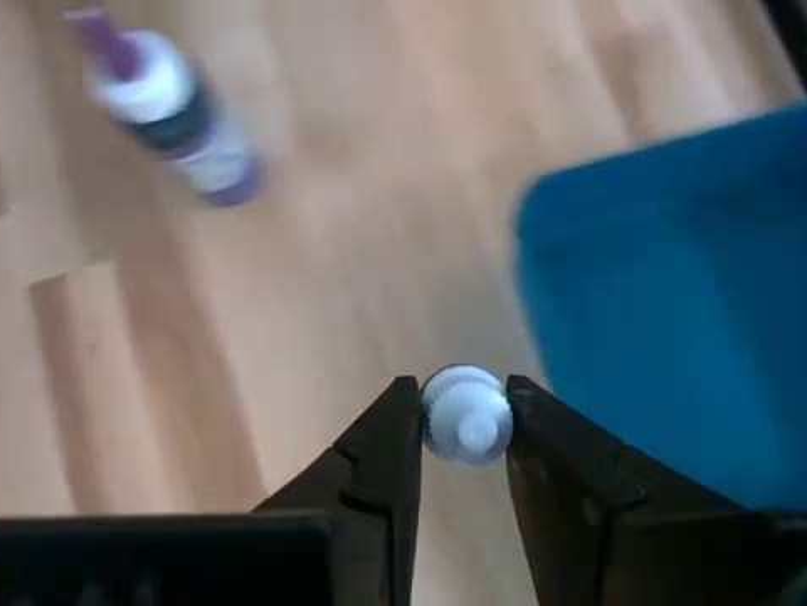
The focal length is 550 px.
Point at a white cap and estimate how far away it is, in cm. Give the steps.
Position in the image: (466, 406)
Edges: (467, 366), (467, 462)
Size in the image = 462 − 366 = 96 px
Real size ≈ 1.7 cm
Distance = focal length × real size / size in the image = 550 × 1.7 / 96 = 9.7 cm
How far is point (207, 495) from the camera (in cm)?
25.4
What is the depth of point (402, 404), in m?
0.090
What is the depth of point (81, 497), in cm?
25.5
